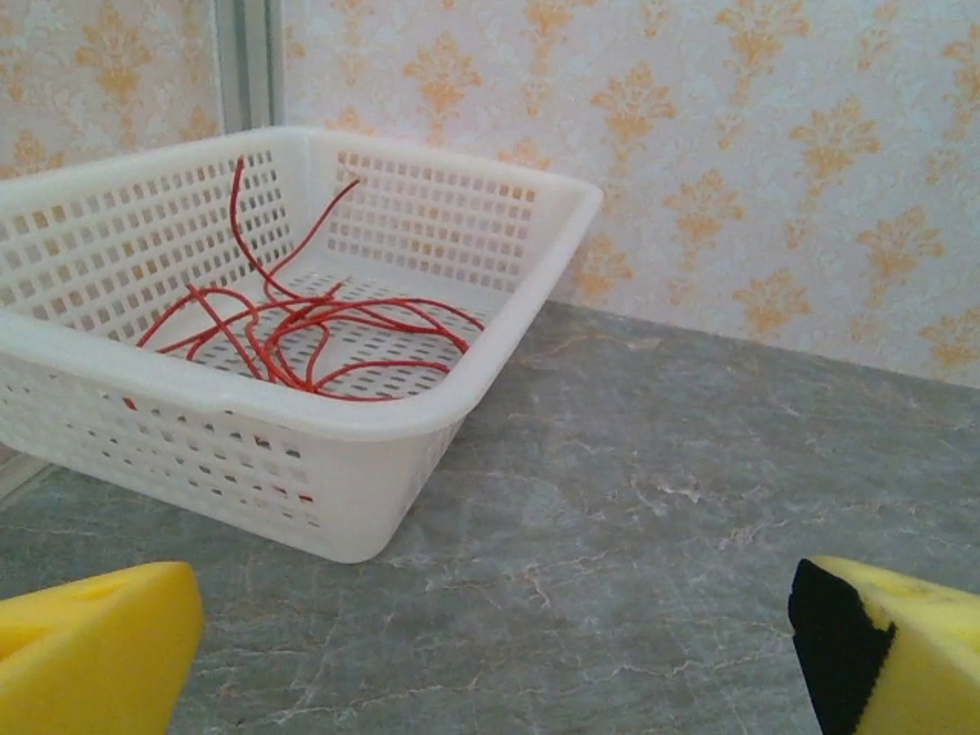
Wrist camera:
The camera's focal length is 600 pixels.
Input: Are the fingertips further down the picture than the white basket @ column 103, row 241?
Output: yes
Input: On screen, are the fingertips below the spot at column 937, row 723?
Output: no
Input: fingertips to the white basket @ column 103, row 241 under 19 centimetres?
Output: no
